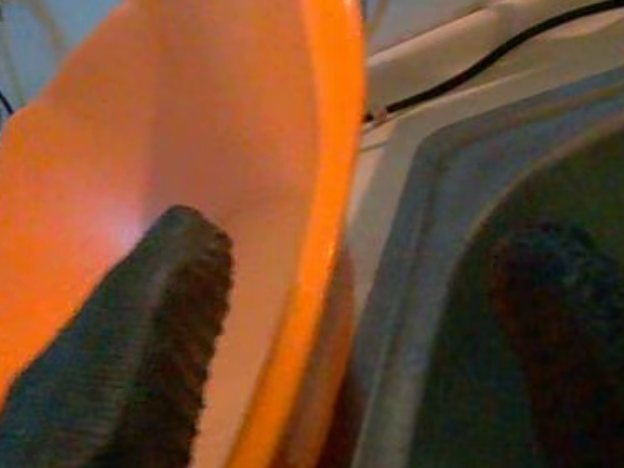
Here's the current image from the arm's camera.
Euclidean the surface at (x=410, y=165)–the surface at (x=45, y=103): 21 centimetres
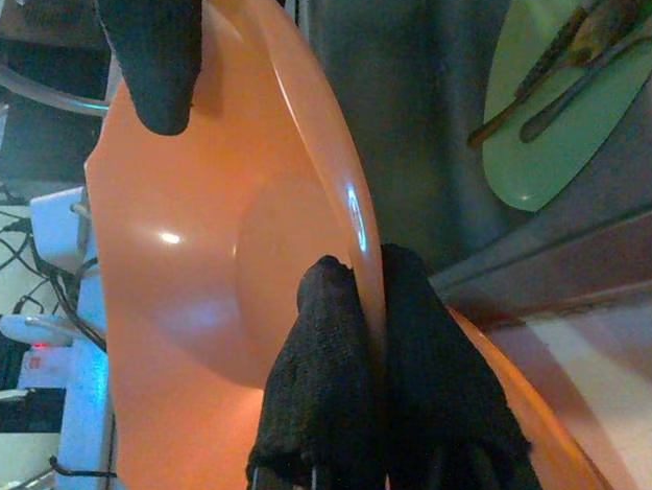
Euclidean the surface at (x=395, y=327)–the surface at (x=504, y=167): 38 centimetres
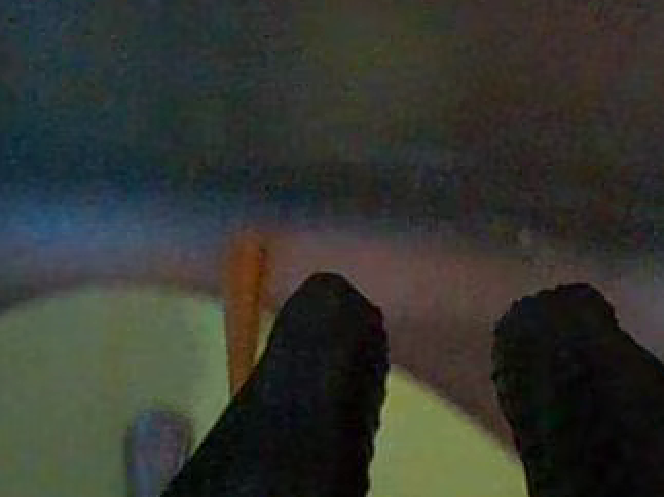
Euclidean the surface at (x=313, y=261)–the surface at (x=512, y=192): 9 centimetres
